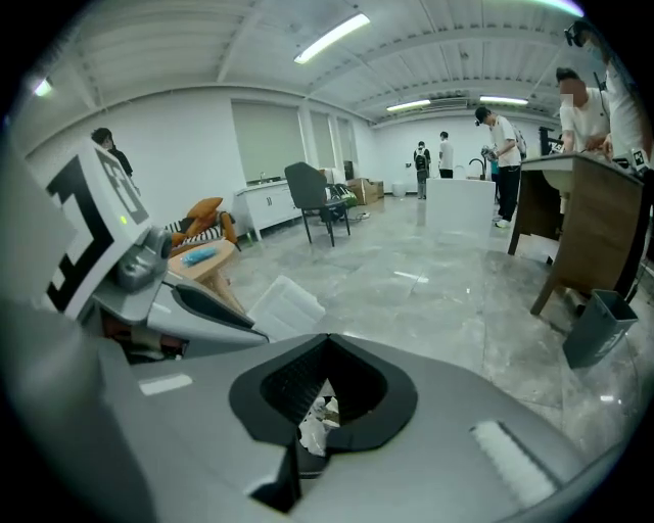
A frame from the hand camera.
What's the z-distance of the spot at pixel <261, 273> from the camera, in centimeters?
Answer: 125.8 cm
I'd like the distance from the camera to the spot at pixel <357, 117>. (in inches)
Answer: 149.1 in
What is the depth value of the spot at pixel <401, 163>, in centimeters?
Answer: 429.7 cm
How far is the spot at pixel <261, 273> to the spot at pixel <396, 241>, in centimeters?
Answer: 127.2 cm
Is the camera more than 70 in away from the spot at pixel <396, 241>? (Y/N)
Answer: N
